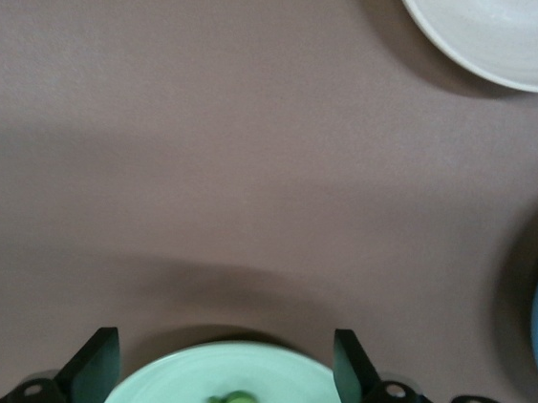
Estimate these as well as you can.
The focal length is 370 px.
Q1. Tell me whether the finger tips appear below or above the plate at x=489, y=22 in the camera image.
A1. below

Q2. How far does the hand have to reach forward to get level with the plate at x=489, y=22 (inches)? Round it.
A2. around 2 in

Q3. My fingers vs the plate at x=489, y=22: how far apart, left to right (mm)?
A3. 144 mm right

